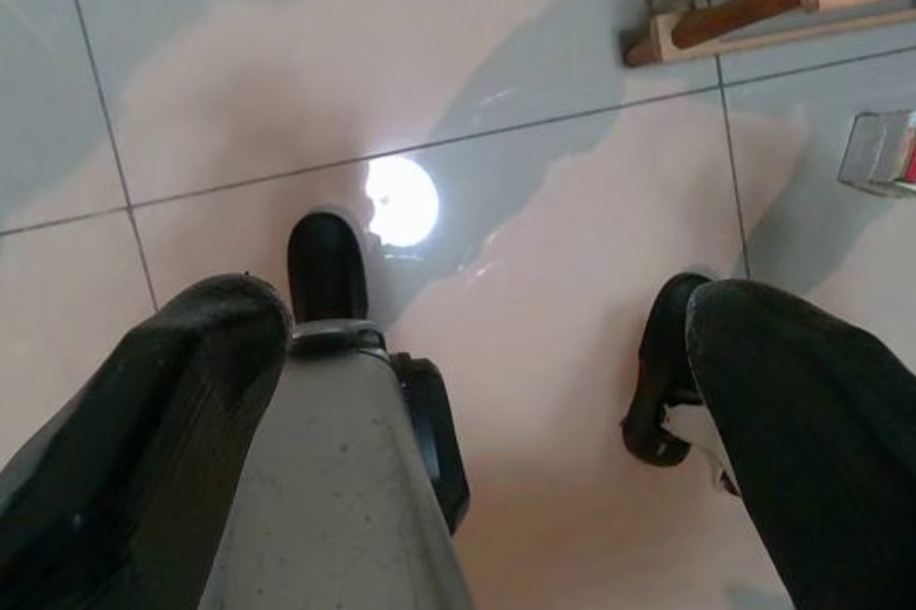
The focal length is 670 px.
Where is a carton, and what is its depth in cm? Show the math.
Pixel: (895, 152)
Endpoints: (894, 193), (902, 109)
Size in the image = sqrt((902 - 894)^2 + (193 - 109)^2) = 84 px
Physical size ≈ 8.1 cm
Depth = focal length * physical size / size in the image = 670 * 8.1 / 84 = 64.6 cm
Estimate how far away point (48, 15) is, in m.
0.605
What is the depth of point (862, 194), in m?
0.697
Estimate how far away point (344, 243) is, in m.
0.638
